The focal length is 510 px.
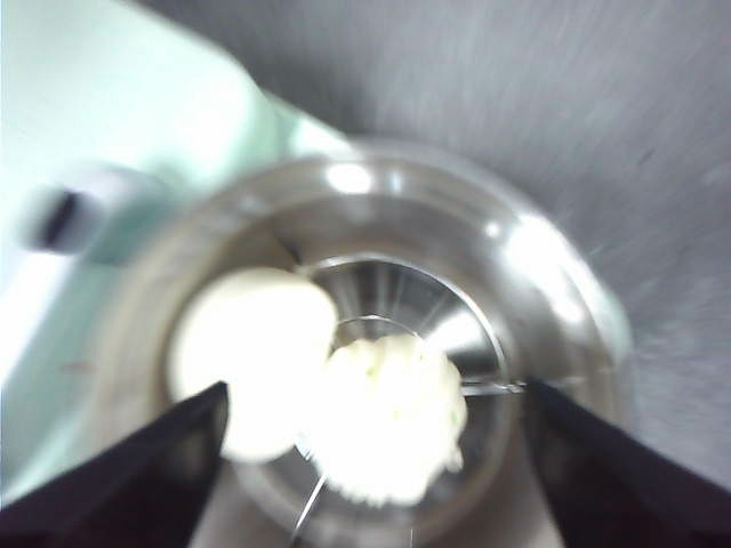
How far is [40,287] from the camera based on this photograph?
0.544ft

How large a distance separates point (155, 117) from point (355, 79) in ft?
0.426

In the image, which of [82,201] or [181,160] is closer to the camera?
[82,201]

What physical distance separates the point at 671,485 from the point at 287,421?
119mm

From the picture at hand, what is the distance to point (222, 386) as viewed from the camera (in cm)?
11.9

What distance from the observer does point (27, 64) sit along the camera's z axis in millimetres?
213

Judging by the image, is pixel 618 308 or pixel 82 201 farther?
pixel 618 308

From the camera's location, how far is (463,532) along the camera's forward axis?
0.591 ft

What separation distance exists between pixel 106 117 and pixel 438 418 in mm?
174

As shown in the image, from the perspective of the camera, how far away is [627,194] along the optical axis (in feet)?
0.931

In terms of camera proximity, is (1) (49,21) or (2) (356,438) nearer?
(2) (356,438)

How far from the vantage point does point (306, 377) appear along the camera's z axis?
0.540 ft

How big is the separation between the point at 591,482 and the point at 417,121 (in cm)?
24.1

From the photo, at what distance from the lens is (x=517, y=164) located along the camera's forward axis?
0.950ft

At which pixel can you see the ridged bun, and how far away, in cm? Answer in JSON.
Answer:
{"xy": [394, 416], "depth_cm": 16.2}

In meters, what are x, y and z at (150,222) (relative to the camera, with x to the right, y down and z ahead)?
(-0.086, -0.019, 0.199)

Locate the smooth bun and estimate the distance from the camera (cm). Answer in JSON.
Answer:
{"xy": [256, 353], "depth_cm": 15.8}

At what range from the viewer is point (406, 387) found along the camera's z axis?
163 mm

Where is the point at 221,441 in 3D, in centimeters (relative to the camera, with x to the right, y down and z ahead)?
(-3.4, 3.8, 11.6)
